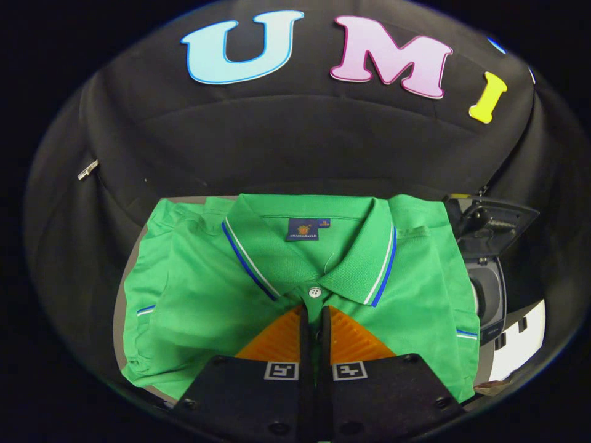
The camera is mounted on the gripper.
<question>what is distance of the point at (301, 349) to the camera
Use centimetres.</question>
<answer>The camera is 8 cm from the point at (301, 349).</answer>
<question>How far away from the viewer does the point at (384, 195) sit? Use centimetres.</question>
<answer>78 cm from the camera.</answer>
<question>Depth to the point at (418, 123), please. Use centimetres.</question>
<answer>The depth is 52 cm.</answer>
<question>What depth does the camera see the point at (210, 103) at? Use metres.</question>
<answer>Approximately 0.47 m.</answer>
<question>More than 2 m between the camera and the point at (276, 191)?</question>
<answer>No.</answer>
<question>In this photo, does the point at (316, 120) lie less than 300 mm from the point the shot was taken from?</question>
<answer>No.</answer>
